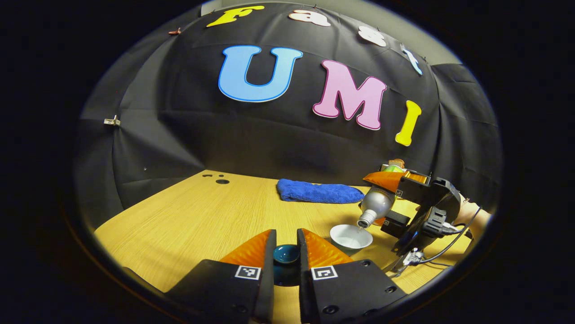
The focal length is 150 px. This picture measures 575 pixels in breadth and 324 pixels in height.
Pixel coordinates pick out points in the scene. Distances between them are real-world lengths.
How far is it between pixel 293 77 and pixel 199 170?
626 mm

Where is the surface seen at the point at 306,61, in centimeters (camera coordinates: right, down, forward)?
(8.2, -49.3, 45.5)

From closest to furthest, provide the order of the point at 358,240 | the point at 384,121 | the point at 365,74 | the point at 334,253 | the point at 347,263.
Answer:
the point at 347,263 → the point at 334,253 → the point at 358,240 → the point at 365,74 → the point at 384,121

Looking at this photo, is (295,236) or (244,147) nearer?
(295,236)

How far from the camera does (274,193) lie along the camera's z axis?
49.2 centimetres

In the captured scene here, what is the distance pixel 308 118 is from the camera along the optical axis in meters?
0.553

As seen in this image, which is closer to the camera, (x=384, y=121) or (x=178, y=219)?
(x=178, y=219)

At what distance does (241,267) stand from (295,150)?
0.560 metres

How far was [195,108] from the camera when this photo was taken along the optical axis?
45.5cm

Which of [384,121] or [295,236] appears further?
[384,121]

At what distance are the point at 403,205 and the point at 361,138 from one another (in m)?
0.416

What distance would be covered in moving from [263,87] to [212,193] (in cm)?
46.5

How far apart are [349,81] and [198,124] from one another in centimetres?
69.4

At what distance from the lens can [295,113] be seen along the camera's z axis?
0.540 m

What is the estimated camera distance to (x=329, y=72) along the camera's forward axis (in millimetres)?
479

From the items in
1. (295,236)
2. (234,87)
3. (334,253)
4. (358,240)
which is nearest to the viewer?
(334,253)

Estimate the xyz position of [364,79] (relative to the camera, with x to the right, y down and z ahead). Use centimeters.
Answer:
(37.6, -46.1, 50.1)

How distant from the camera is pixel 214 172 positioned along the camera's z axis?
1.958 feet

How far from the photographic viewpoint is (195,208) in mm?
271

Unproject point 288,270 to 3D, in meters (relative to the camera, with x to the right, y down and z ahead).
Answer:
(0.001, 0.099, 0.086)

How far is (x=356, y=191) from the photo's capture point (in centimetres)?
54.1

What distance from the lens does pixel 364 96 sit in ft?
1.742

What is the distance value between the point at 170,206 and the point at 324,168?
24.17 inches
